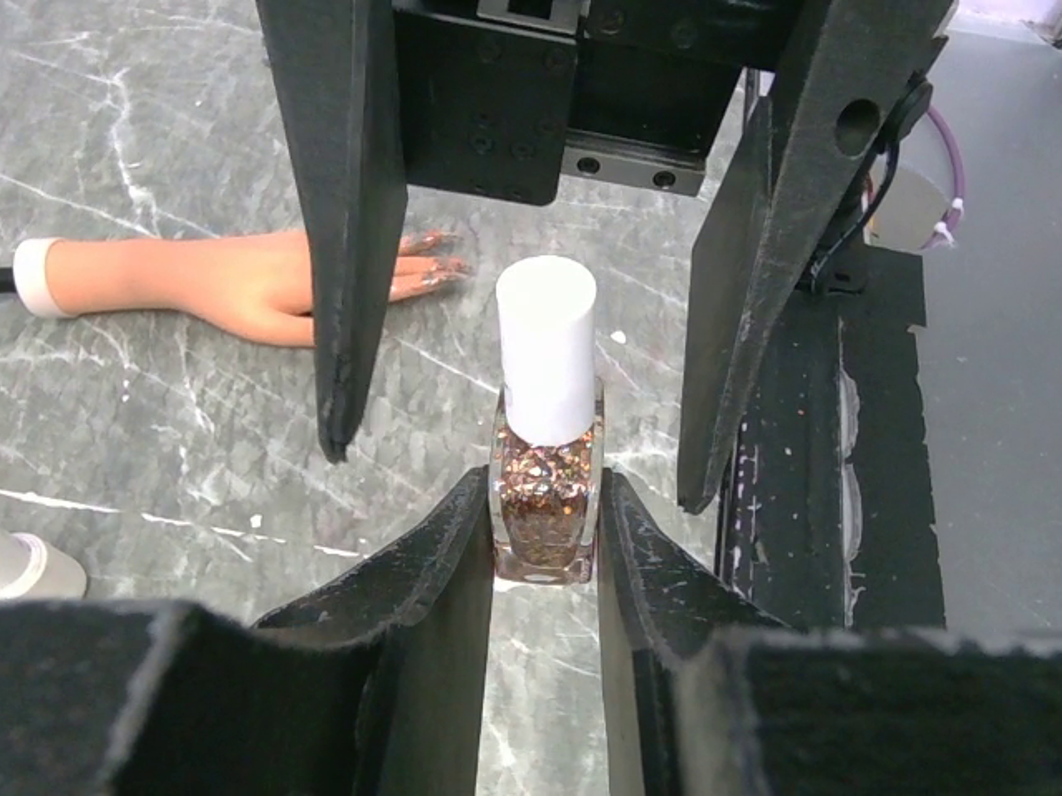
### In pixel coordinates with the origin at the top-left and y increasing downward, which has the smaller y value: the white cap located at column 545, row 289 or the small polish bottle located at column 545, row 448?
the white cap

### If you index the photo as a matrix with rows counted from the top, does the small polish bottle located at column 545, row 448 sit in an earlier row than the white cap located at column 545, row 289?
no

